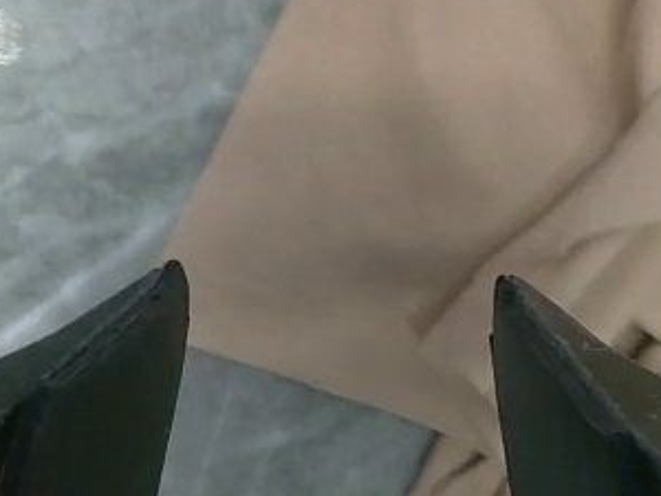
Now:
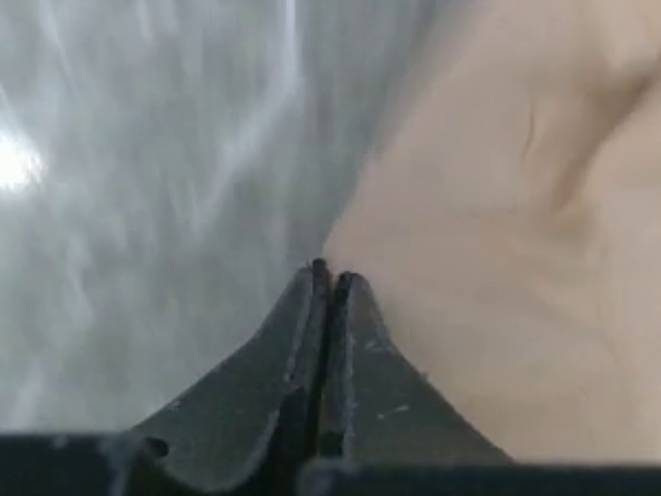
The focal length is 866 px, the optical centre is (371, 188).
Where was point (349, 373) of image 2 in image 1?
on the gripper
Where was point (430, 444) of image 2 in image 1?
on the gripper
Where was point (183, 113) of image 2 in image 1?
out of view
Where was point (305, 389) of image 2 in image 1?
on the gripper
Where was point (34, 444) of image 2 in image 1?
on the gripper
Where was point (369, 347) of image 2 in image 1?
on the gripper
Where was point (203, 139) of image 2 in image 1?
out of view
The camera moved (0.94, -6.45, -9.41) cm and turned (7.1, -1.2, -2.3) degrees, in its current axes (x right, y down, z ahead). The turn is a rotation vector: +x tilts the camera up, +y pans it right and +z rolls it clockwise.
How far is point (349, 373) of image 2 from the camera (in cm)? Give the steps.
Same point in image 1: it moves with the camera, so can't triangulate
Depth ≈ 9.7 cm
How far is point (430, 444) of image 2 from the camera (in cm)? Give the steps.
Same point in image 1: it moves with the camera, so can't triangulate
Depth ≈ 7.9 cm
